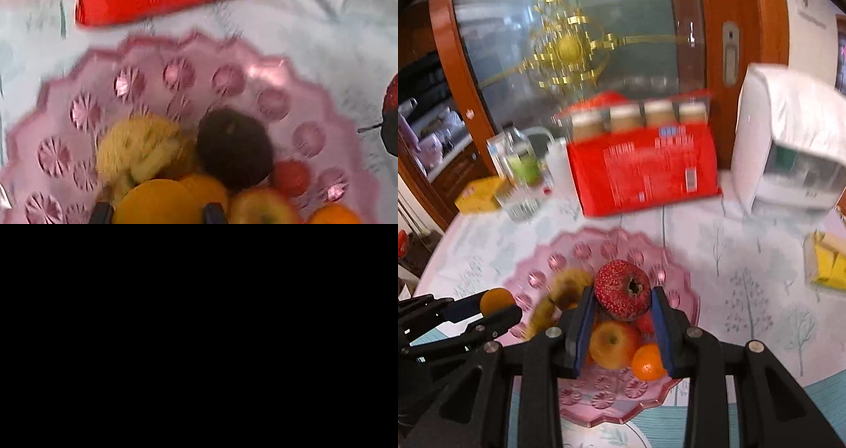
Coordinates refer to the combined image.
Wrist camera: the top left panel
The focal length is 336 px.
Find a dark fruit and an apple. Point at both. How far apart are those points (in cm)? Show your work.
Dark fruit: pixel (236, 149), depth ≈ 21.5 cm
Apple: pixel (264, 222), depth ≈ 20.5 cm
Difference across the image ≈ 5.1 cm
Depth difference = 21.5 − 20.5 = 1.0 cm
Distance = √(difference across the image² + depth difference²) = √(5.1² + 1.0²) = 5.2 cm
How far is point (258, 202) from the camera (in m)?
0.21
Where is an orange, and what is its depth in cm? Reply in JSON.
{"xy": [157, 222], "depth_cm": 10.5}
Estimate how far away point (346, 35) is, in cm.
39.5
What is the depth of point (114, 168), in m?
0.22
